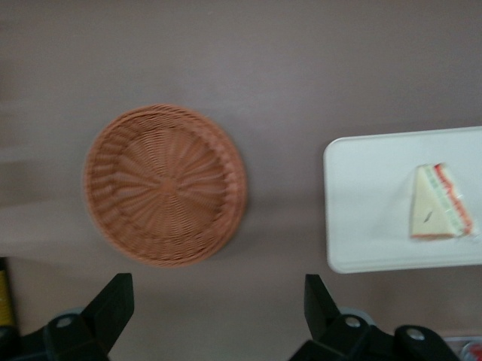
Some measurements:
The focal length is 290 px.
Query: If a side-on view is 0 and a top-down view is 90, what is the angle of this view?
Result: 82 deg
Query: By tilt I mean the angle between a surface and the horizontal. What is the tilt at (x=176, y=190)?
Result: 1 deg
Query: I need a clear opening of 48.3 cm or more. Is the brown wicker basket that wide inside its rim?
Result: no
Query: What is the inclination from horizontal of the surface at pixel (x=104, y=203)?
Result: 55 deg
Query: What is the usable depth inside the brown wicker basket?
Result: 4.5 cm
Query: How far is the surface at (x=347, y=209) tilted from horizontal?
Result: 0 deg
